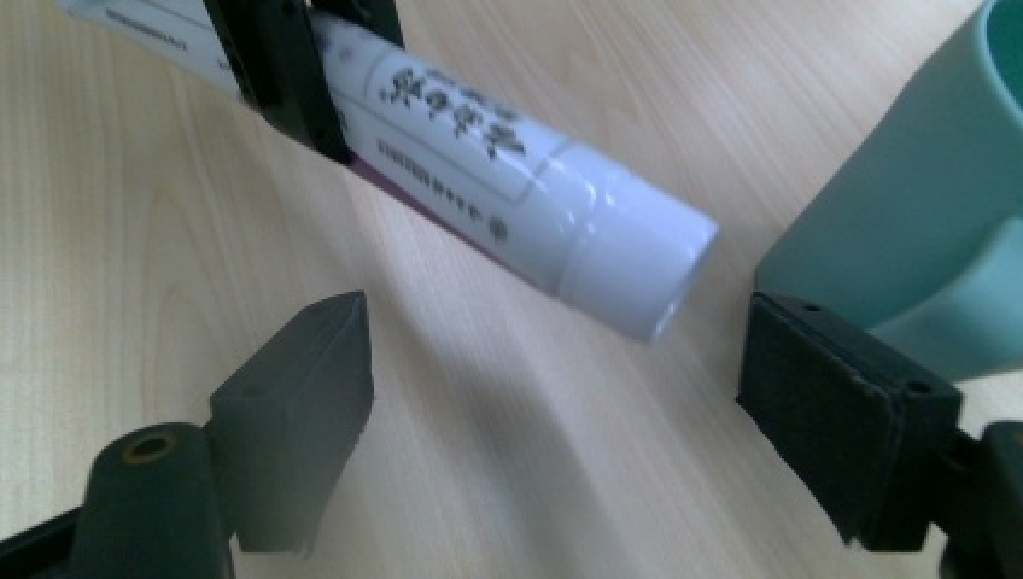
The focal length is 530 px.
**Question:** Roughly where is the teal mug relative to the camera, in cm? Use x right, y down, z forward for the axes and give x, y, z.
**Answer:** (9.8, -1.0, 13.0)

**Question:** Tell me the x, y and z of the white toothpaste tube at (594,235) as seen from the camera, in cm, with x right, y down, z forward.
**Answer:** (1.5, -1.0, 9.3)

